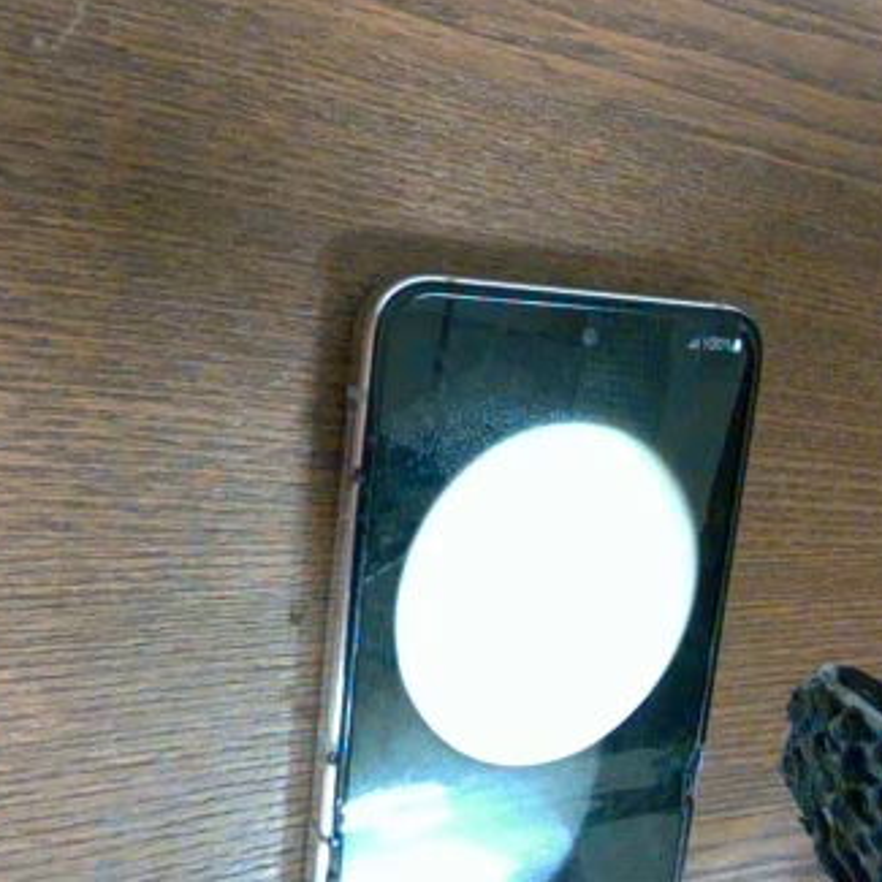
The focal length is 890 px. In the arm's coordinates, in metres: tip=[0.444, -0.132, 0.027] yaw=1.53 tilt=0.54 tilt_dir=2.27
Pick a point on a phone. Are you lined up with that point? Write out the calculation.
Phone: at (552, 403)
Spot straight below the gripper: (292, 602)
Offset right in the picture ≈ 0.038 m
Offset up in the picture ≈ 0.029 m
Picture right, in the arm's axes = (cos(yaw), sin(yaw)) = (cos(1.53), sin(1.53)) = (0.041, 0.999)
Picture up, in the arm's axes = (-sin(yaw), cos(yaw)) = (-0.999, 0.041)
Move = offset right × picture right + offset up × picture up = 0.038 × (0.041, 0.999) + 0.029 × (-0.999, 0.041) = (-0.027, 0.039) m
New position = tip + move = (0.444, -0.132) + (-0.027, 0.039) = (0.417, -0.093) m
Distance to move = √((-0.027)² + 0.039²) = 0.047 m
Lined up (within 0.02 m)? 0.047 ≥ 0.02, so no
